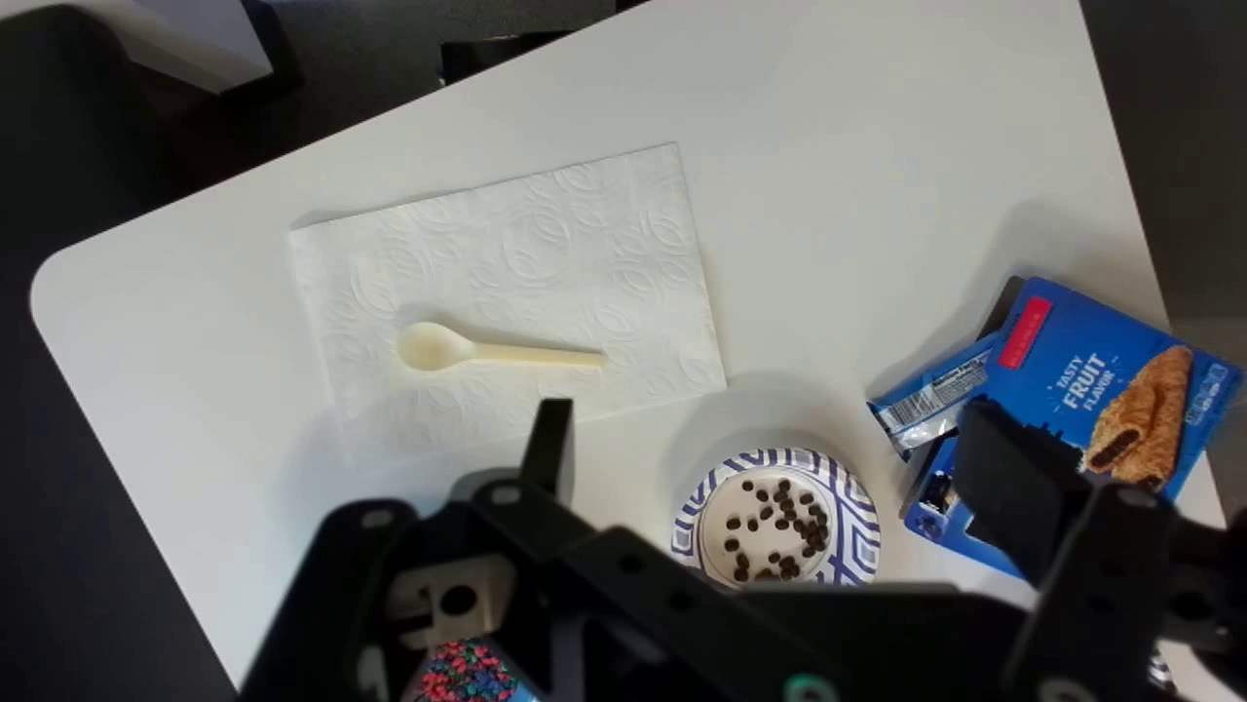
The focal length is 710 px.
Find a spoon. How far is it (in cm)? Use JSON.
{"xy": [434, 347], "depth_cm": 51.9}
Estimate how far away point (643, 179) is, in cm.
50.7
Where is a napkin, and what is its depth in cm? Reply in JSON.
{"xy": [547, 259], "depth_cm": 51.4}
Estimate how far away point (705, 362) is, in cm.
52.6
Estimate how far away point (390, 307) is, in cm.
51.8
